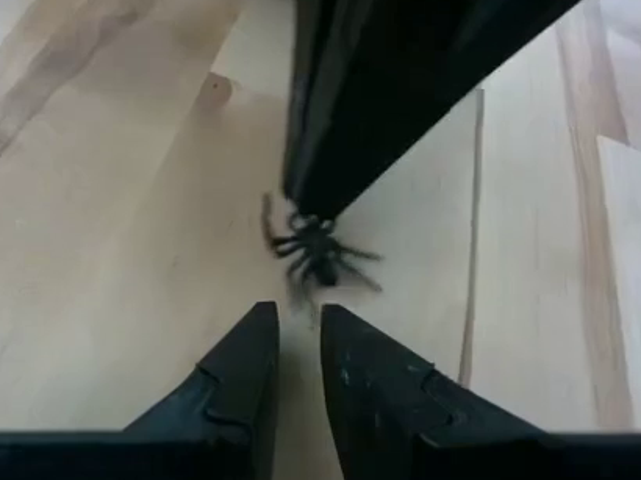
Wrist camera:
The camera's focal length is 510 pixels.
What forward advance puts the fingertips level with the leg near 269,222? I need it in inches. Close to 1.0 in.
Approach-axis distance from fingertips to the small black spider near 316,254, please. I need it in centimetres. 1.8 cm in the pointing direction.
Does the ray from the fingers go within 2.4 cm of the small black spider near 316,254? yes
